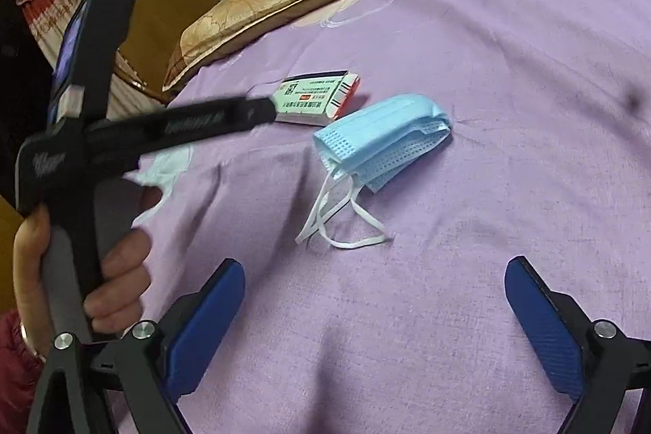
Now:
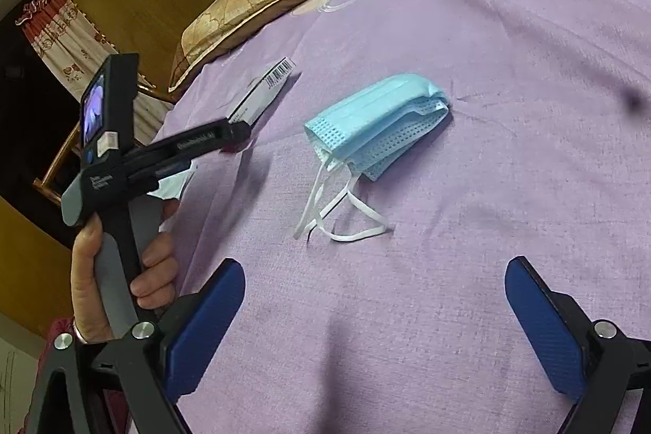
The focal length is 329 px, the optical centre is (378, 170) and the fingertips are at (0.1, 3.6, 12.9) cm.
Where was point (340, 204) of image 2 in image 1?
[340, 213]
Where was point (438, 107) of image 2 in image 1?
[440, 128]
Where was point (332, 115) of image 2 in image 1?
[343, 127]
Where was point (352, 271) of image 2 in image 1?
[352, 276]
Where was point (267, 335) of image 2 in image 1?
[263, 334]
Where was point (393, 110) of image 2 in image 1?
[401, 127]
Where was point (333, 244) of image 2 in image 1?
[333, 250]
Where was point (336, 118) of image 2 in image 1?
[346, 130]
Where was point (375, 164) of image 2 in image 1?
[378, 177]
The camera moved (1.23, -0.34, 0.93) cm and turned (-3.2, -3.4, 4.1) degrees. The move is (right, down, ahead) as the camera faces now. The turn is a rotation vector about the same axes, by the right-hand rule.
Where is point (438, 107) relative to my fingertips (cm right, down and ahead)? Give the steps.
In image 1: (440, 128)
Lens distortion: small
Without the rotation = (440, 128) rotated by (3.2, 3.4, -4.1) degrees = (457, 103)
Parallax in x = 457 - 438 = 19 px
Pixels from centre = 457 - 378 = 79 px
Depth = (focal length × move right - pixels from centre × move ahead) / parallax = (329 × 1.23 - 79 × 0.93) / 19 = (404.67 - 73.47) / 19 = 331.2 / 19 = 17.4 cm
Right of the camera = (x - centre x) × depth / focal length = (438 - 378) × 17.4 / 329 = 3.2 cm
Down from the camera = (y - centre y) × depth / focal length = (107 - 170) × 17.4 / 329 = -3.3 cm
From the fingertips = (right, down, depth) - fingertips = (3.2, -3.3, 17.4) - (0.1, 3.6, 12.9) = (3.1, -6.9, 4.5) cm
Between the fingers? no
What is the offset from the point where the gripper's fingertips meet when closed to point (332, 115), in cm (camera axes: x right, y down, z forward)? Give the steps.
In image 1: (343, 127)
Lens distortion: small
Without the rotation = (343, 127) rotated by (3.2, 3.4, -4.1) degrees = (359, 110)
Parallax in x = 359 - 332 = 27 px
Pixels from centre = 359 - 378 = -19 px
Depth = (focal length × move right - pixels from centre × move ahead) / parallax = (329 × 1.23 - (-19) × 0.93) / 27 = (404.67 - (-17.67)) / 27 = 422.34 / 27 = 15.6 cm
Right of the camera = (x - centre x) × depth / focal length = (332 - 378) × 15.6 / 329 = -2.2 cm
Down from the camera = (y - centre y) × depth / focal length = (115 - 170) × 15.6 / 329 = -2.6 cm
From the fingertips = (right, down, depth) - fingertips = (-2.2, -2.6, 15.6) - (0.1, 3.6, 12.9) = (-2.3, -6.2, 2.7) cm
Between the fingers? no
